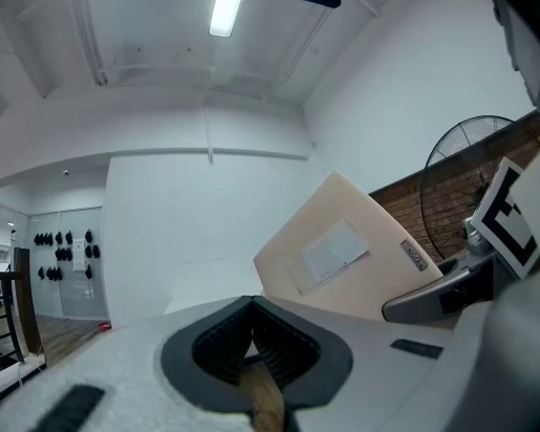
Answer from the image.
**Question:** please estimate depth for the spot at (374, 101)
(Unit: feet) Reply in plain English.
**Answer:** About 4.6 ft.

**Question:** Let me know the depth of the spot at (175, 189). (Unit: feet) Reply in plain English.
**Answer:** It's roughly 4.3 ft from the lens.

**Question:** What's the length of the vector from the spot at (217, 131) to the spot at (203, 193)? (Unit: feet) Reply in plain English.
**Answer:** About 2.5 ft.

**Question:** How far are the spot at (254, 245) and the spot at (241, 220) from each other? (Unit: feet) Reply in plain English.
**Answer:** Around 0.9 ft.

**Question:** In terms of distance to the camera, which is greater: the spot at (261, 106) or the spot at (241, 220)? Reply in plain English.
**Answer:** The spot at (261, 106) is the farther one.

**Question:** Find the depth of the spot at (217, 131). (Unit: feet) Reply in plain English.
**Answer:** Maybe 5.3 ft.

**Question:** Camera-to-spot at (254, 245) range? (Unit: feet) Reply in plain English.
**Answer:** Roughly 4.9 ft.

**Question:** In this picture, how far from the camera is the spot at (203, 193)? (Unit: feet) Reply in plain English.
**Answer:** The spot at (203, 193) sits about 4.7 ft away.

